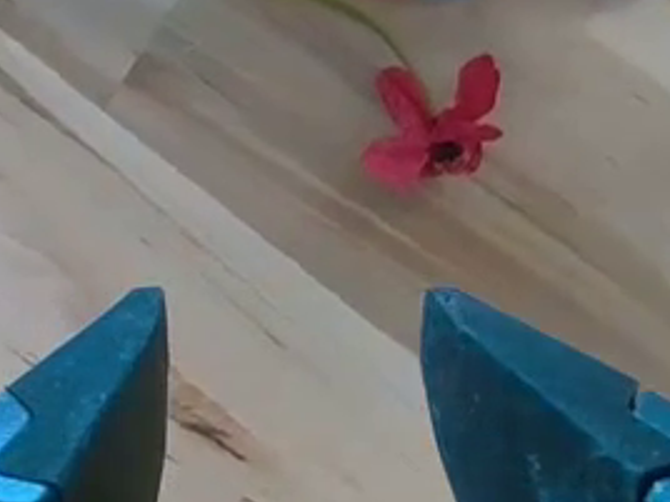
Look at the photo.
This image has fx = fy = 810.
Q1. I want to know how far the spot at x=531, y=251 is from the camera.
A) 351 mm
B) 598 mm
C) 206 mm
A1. C)

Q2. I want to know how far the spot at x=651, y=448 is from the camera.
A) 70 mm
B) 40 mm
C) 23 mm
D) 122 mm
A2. A)

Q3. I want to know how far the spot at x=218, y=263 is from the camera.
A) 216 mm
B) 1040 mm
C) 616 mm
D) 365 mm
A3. A)

